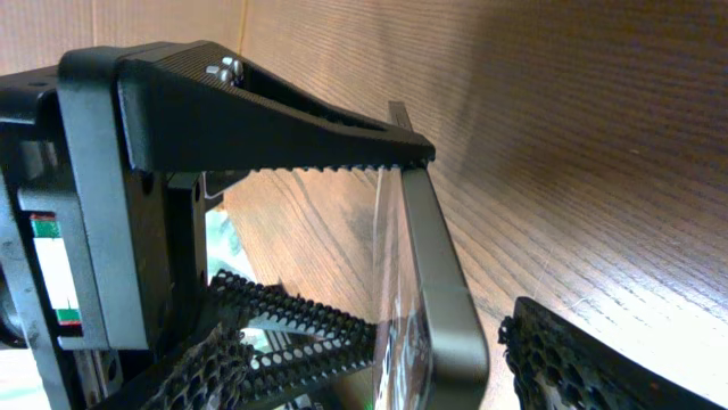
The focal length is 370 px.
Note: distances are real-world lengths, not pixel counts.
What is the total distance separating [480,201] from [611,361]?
0.153 meters

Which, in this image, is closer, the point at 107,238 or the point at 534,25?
the point at 107,238

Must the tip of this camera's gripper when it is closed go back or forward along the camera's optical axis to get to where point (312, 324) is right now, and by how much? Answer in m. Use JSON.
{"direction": "forward", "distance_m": 0.054}

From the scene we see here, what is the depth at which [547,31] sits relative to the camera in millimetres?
177

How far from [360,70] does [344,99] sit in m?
0.034

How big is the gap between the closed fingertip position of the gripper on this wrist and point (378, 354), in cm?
3.9

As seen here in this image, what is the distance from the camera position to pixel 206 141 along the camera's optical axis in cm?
7.2

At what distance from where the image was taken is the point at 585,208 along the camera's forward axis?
162mm

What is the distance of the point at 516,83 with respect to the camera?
0.192m

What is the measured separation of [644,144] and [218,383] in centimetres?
16.9

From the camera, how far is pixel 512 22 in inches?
7.63

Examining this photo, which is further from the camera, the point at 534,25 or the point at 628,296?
the point at 534,25

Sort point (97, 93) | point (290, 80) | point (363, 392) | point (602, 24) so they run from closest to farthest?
point (97, 93) → point (602, 24) → point (363, 392) → point (290, 80)

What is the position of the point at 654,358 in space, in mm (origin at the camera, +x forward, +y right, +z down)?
(141, 114, 60)

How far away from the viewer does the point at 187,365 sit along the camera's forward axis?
0.240ft

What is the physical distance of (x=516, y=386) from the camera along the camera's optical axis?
82mm

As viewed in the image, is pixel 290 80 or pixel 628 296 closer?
pixel 628 296

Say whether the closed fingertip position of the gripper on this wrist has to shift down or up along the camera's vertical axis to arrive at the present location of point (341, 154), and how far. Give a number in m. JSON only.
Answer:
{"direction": "up", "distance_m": 0.046}

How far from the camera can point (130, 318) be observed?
0.082 m

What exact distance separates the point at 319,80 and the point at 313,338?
12.06 inches

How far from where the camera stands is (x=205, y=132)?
0.071 m

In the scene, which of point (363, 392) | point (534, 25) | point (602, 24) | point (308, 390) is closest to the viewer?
point (308, 390)

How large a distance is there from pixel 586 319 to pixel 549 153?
3.05 inches

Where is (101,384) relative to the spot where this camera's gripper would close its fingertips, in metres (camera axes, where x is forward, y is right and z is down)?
(0.002, -0.068, 0.013)

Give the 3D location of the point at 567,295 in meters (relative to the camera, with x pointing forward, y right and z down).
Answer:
(0.170, 0.095, 0.043)

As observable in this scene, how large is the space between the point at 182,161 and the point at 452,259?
55mm

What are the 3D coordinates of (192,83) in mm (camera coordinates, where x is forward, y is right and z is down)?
(67, -31, -22)
